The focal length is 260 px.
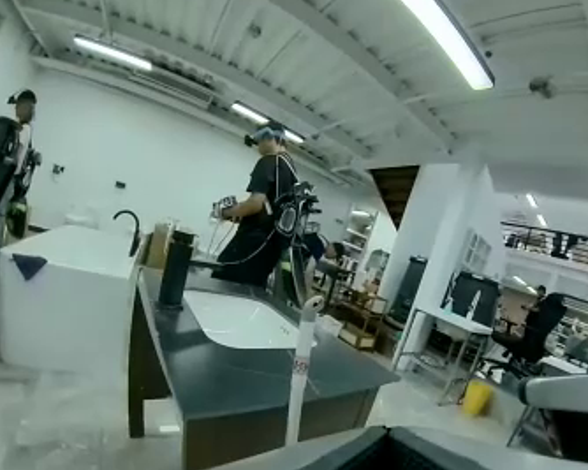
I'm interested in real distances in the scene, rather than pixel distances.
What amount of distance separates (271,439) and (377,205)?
206.60 inches

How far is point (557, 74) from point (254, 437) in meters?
2.692

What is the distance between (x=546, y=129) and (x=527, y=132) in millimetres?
234

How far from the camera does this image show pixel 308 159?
5.302m

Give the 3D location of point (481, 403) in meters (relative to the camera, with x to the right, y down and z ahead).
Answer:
(1.513, 1.398, 1.542)

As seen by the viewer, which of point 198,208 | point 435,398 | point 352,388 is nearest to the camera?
point 352,388

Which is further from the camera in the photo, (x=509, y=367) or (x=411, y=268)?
(x=411, y=268)

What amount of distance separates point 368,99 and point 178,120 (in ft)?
9.801

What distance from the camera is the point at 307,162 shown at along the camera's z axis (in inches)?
208.38

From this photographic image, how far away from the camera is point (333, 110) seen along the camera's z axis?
368.5 centimetres

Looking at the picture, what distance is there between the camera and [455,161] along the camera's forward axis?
285.0 centimetres

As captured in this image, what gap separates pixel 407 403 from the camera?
1686mm

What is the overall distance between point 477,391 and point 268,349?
7.098ft

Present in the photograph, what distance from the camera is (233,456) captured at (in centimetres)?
37.4

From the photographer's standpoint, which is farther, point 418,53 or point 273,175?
point 418,53

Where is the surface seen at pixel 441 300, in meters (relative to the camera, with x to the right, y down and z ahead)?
(1.563, 0.669, 2.504)

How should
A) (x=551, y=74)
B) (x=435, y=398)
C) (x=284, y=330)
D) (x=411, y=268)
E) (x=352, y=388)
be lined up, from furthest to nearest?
(x=411, y=268) > (x=435, y=398) > (x=551, y=74) > (x=284, y=330) > (x=352, y=388)

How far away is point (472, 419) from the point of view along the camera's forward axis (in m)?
1.493

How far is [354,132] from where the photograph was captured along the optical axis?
13.349 ft

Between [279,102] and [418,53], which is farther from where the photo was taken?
[279,102]

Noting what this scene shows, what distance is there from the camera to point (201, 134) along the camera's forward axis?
4.570 metres

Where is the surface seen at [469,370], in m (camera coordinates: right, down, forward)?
(1.593, 1.243, 1.886)

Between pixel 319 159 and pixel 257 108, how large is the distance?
5.389 ft
